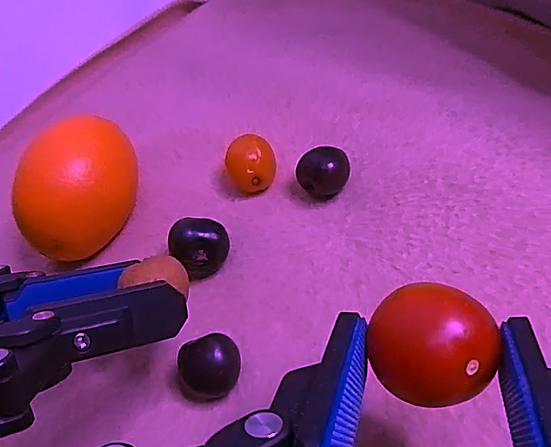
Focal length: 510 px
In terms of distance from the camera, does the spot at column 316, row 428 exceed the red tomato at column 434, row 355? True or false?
False
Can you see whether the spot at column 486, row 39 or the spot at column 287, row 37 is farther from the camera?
The spot at column 287, row 37
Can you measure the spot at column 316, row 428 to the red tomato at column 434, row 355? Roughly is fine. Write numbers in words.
Four centimetres
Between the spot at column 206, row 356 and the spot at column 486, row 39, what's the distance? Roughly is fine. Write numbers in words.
Twenty-one centimetres
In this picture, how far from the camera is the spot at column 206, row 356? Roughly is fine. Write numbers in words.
Eighteen centimetres
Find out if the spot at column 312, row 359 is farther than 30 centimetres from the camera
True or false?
False
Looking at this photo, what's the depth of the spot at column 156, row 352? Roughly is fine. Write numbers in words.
Twenty-one centimetres
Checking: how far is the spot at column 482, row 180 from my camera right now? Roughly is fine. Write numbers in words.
Twenty centimetres
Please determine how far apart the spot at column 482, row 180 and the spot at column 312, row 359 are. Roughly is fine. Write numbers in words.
Ten centimetres
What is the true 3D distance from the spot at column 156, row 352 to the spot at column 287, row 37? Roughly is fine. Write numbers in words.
Twenty centimetres
